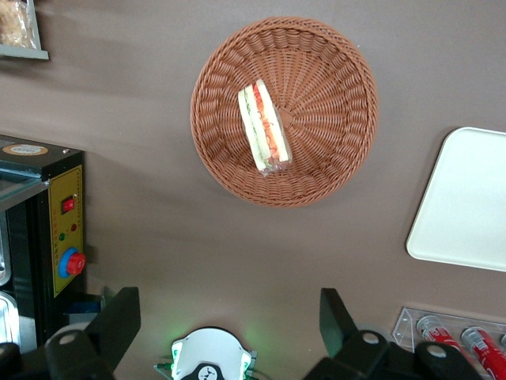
To grasp the basket at (x=332, y=70), the jaws have to slide right.
To point right at the basket at (x=332, y=70), the image-frame shift for the gripper is up.
The forward offset of the basket at (x=332, y=70) from the gripper's fingertips along the approach axis is 14.3 in.
